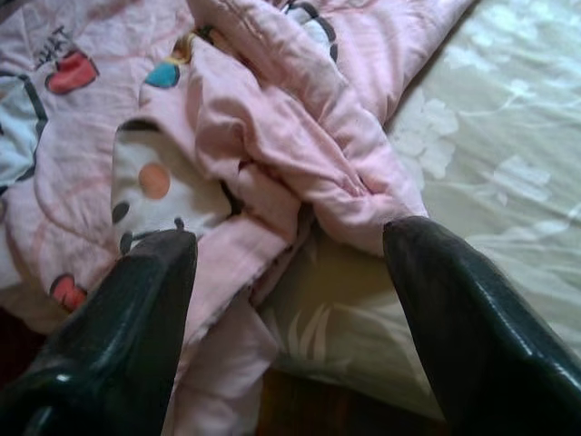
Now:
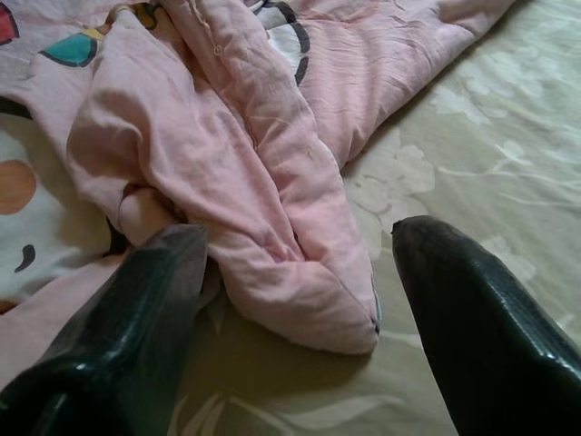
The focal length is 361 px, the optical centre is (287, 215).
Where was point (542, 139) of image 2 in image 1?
[542, 72]
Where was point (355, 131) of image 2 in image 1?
[388, 96]
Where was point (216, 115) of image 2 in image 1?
[284, 103]
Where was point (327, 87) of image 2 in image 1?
[357, 66]
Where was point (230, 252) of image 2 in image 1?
[322, 194]
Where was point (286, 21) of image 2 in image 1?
[311, 17]
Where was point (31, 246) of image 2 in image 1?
[179, 218]
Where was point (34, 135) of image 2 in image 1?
[163, 141]
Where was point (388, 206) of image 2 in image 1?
[424, 149]
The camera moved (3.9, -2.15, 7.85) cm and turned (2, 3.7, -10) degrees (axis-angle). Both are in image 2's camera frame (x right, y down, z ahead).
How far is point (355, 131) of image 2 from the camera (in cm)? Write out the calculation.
Match in image 1: (388, 96)
Lens distortion: small
With the camera's turn undone = (388, 96) rotated by (-2, -3.7, 10) degrees = (380, 128)
Parallax in x = 380 - 355 = 25 px
Pixels from centre = 380 - 287 = 93 px
Depth = (focal length × move right - pixels from centre × move ahead) / parallax = (361 × 3.9 - 93 × 7.85) / 25 = (1407.9 - 730.05) / 25 = 677.85 / 25 = 27.1 cm
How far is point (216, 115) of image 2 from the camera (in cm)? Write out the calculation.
Match in image 1: (284, 103)
Lens distortion: small
With the camera's turn undone = (284, 103) rotated by (-2, -3.7, 10) degrees = (279, 116)
Parallax in x = 279 - 216 = 63 px
Pixels from centre = 279 - 287 = -8 px
Depth = (focal length × move right - pixels from centre × move ahead) / parallax = (361 × 3.9 - (-8) × 7.85) / 63 = (1407.9 - (-62.8)) / 63 = 1470.7 / 63 = 23.3 cm
